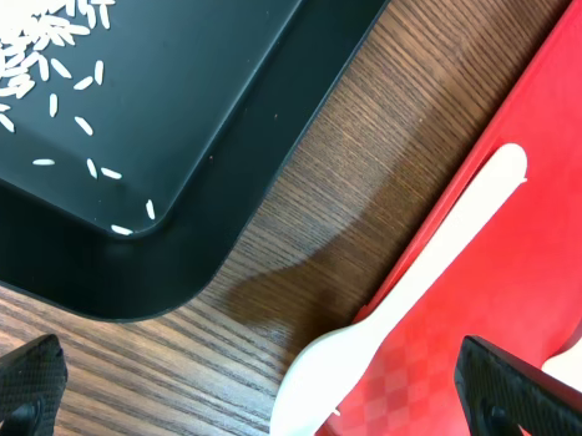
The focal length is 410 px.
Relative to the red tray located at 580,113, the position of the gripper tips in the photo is lower.
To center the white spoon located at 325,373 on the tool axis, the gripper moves 0.026 meters right and 0.061 meters down.
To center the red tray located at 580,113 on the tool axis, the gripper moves 0.151 meters right and 0.031 meters up.
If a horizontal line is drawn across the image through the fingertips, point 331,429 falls below it.
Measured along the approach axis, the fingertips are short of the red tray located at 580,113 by 0.121 meters.
